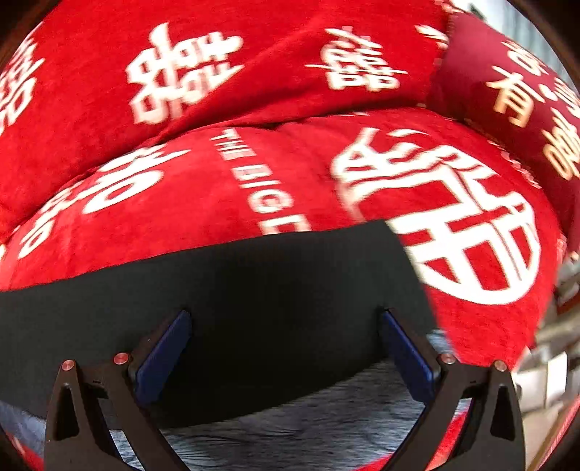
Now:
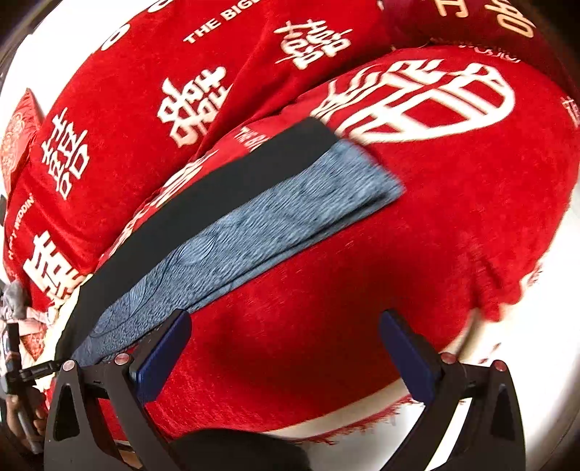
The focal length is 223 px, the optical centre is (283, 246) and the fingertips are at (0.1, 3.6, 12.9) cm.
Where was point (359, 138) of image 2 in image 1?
[417, 269]
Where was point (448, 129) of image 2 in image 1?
[496, 297]
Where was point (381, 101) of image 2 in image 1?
[439, 212]
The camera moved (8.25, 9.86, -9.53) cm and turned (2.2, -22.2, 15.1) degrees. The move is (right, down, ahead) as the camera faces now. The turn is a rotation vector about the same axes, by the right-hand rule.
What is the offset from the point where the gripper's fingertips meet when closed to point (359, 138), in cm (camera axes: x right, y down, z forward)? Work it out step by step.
Match in image 1: (417, 269)
Lens distortion: noticeable, but triangulation still works here
Without the rotation = (417, 269) rotated by (-2.2, 22.2, -15.1) degrees = (584, 223)
Shift in x = 584 - 359 = 225 px
Pixels from centre = 584 - 283 = 301 px
Depth = (focal length * move right - pixels from centre * move ahead) / shift = (223 * 8.25 - 301 * (-9.53)) / 225 = (1839.75 - (-2868.53)) / 225 = 4708.28 / 225 = 20.9 cm
Right of the camera: about 8.2 cm
Down from the camera: about -11.7 cm
Offset = (right, down, depth) - fingertips = (8.2, -11.7, 20.9) - (0.1, 3.6, 12.9) = (8.1, -15.3, 8.0) cm
If I closed now, would that point be between the fingertips? no
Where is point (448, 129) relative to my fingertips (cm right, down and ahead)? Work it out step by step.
Match in image 1: (496, 297)
Lens distortion: too large to triangulate
Depth by eye: about 13.8 cm
Right of the camera: about 15.0 cm
Down from the camera: about -10.6 cm
Offset = (right, down, depth) - fingertips = (15.0, -10.6, 13.8) - (0.1, 3.6, 12.9) = (14.9, -14.2, 0.9) cm
If I closed now, would that point be between the fingertips? no
